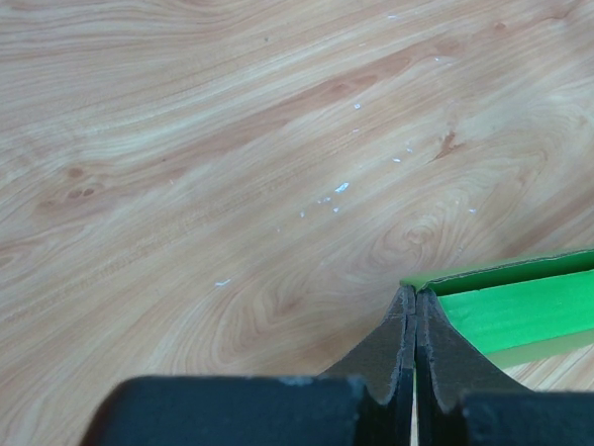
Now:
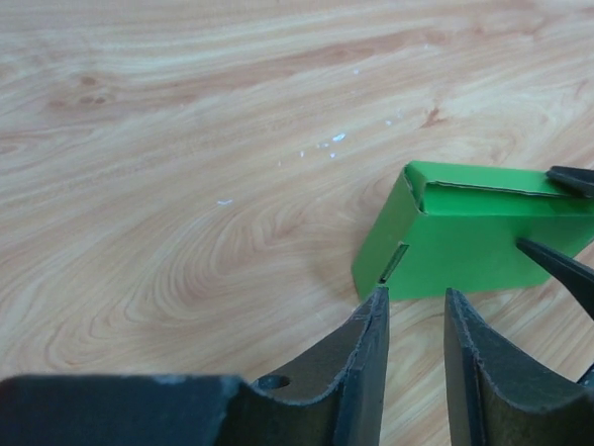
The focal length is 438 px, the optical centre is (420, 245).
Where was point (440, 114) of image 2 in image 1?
[457, 139]
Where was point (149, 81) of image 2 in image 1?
[135, 161]
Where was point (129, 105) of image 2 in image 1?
[118, 192]
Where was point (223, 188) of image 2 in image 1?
[220, 267]
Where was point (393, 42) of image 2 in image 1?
[398, 62]
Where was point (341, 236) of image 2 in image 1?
[350, 301]
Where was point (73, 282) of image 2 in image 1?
[77, 392]
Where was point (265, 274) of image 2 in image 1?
[270, 356]
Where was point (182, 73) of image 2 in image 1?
[169, 145]
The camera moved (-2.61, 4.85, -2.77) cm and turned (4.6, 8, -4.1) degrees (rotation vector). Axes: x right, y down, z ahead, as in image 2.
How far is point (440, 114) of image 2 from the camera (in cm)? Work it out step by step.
Match in image 1: (457, 139)
Lens distortion: small
Without the rotation = (457, 139) rotated by (-4.6, -8, 4.1) degrees = (402, 177)
Shift in y = 177 − 114 = 63 px
Pixels from centre = 177 − 245 = -68 px
Depth = (focal length × move down − pixels from centre × move ahead) / shift = (438 × 4.85 − (-68) × (-2.77)) / 63 = (2124.3 − 188.36) / 63 = 1935.94 / 63 = 30.7 cm
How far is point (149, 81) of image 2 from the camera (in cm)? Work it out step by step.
Match in image 1: (135, 161)
Lens distortion: small
Without the rotation = (135, 161) rotated by (-4.6, -8, 4.1) degrees = (50, 166)
Shift in x = 50 − 149 = -99 px
Pixels from centre = 50 − 420 = -370 px
Depth = (focal length × move right − pixels from centre × move ahead) / shift = (438 × (-2.61) − (-370) × (-2.77)) / (-99) = (-1143.18 − 1024.9) / (-99) = -2168.08 / (-99) = 21.9 cm
